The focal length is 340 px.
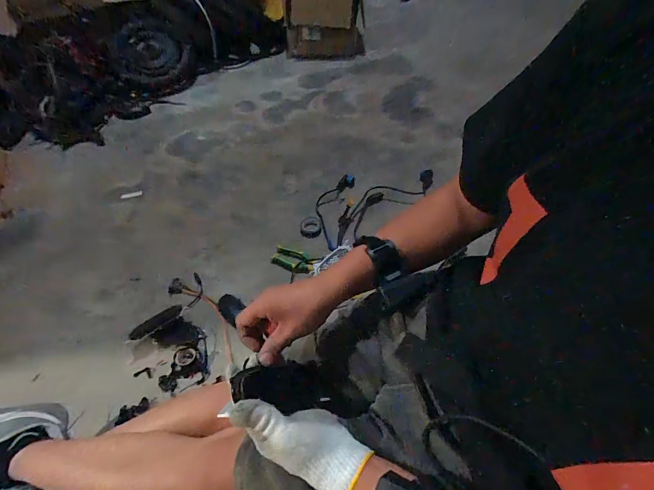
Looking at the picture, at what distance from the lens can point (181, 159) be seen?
50.74 inches

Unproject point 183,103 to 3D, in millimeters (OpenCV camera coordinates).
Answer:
(-507, -500, 1198)

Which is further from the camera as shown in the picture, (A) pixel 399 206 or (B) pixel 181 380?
(A) pixel 399 206

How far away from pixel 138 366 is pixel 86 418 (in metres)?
0.137

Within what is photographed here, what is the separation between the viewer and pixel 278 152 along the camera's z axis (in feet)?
4.192

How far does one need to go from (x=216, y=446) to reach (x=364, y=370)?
0.806 ft

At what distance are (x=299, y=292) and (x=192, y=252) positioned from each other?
0.682 meters

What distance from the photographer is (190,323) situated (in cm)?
84.3

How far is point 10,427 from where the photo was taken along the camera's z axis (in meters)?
0.569

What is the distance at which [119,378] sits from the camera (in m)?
0.783

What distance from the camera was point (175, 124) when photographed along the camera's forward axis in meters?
1.251

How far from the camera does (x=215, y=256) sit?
0.992 m

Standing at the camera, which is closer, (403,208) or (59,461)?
(59,461)

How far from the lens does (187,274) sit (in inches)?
37.39

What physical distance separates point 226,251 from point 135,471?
0.590 meters

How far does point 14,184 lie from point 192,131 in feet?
1.860

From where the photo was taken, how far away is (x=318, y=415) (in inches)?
15.88

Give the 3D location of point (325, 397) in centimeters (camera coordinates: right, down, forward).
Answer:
(-0.1, 20.0, 44.5)

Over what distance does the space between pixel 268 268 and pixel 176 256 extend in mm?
265

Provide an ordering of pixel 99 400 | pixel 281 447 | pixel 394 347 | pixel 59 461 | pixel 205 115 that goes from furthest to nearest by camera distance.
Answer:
pixel 205 115 > pixel 99 400 > pixel 59 461 > pixel 394 347 > pixel 281 447

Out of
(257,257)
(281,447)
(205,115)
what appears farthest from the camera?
(205,115)

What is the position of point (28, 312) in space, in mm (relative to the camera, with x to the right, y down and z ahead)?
(-761, 171, 867)

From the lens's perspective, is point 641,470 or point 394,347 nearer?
point 641,470
